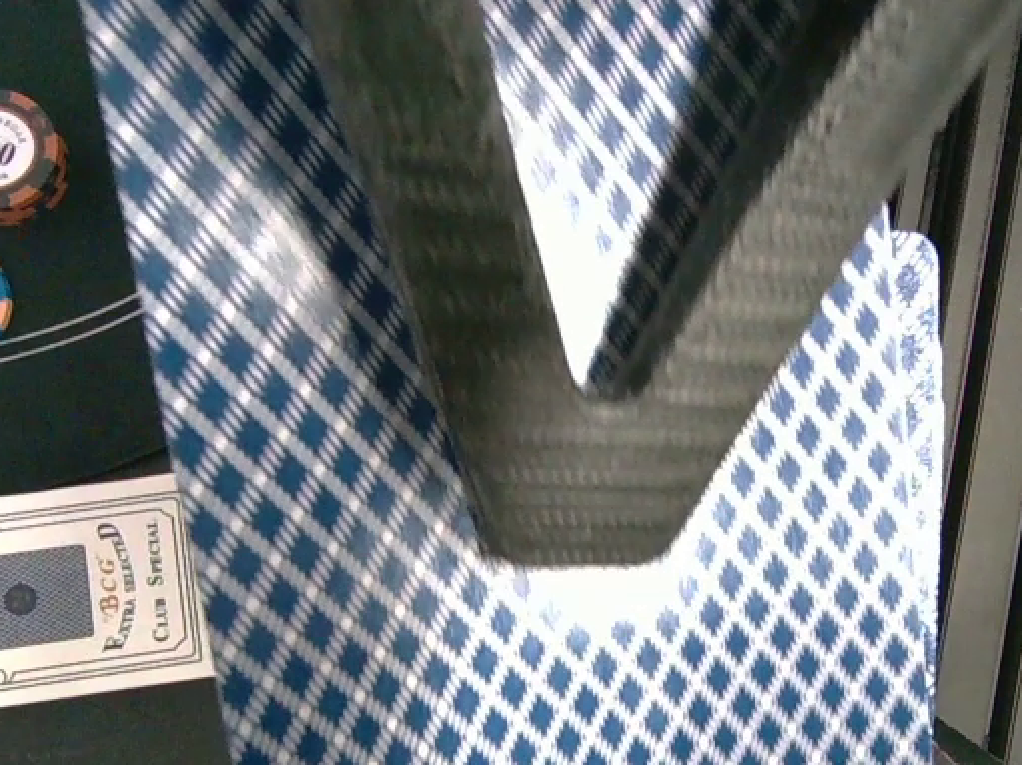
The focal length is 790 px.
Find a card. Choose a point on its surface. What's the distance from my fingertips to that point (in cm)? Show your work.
Where the fingertips would meet: pixel (634, 754), depth: about 9.6 cm
Card: pixel (95, 607), depth: about 23.8 cm
Forward = object depth - fingertip depth = 23.8 - 9.6 = 14.2 cm
Right of the fingertips: about -16.4 cm
Down from the fingertips: about 0.5 cm
Straight-line distance = sqrt(forward^2 + right^2 + down^2) = sqrt(14.2^2 + (-16.4)^2 + 0.5^2) = 21.7 cm
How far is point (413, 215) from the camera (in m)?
0.05
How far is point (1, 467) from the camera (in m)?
0.26
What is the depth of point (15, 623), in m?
0.24
